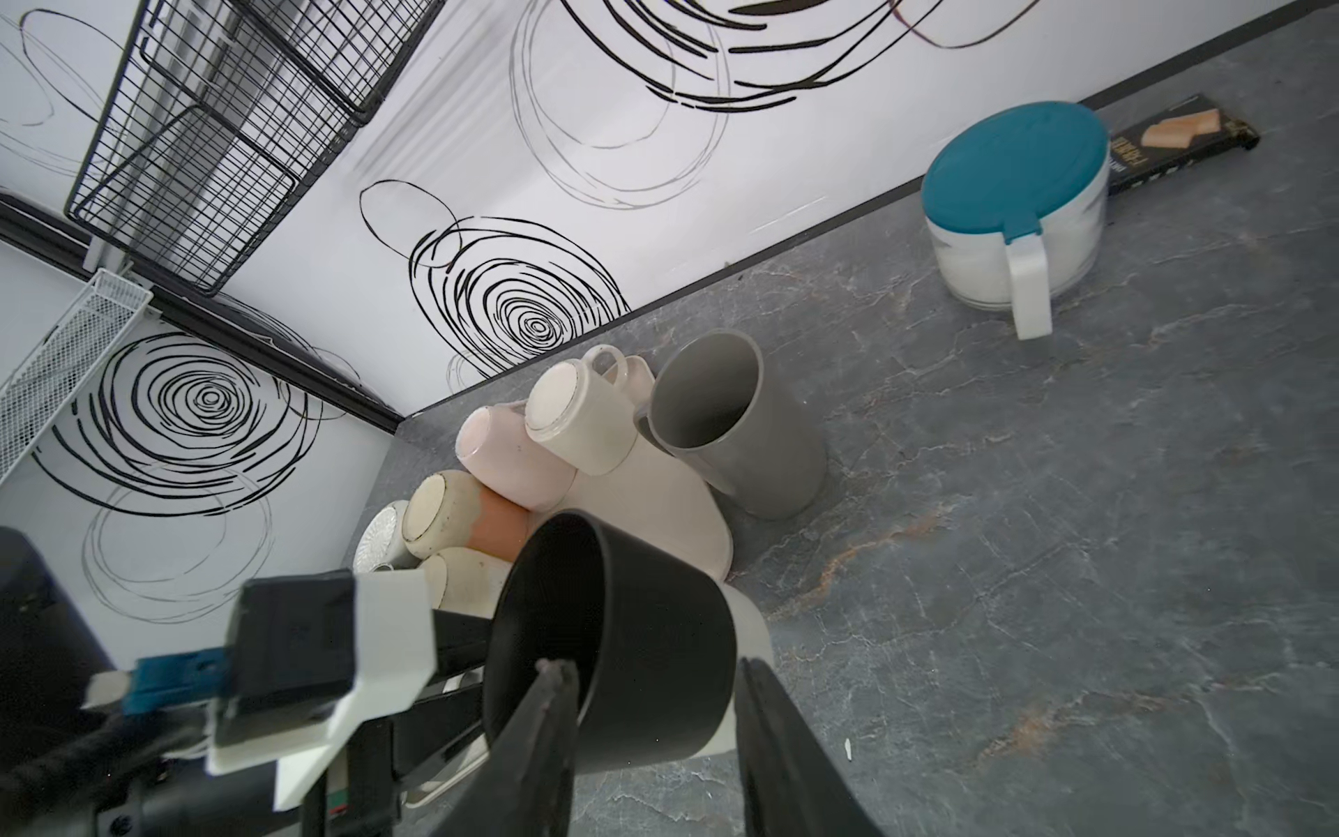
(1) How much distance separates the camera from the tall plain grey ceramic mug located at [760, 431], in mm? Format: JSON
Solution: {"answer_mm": 265}
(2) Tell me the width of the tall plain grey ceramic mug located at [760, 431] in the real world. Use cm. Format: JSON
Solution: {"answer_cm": 7.1}
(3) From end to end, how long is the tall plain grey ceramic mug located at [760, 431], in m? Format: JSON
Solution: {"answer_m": 0.129}
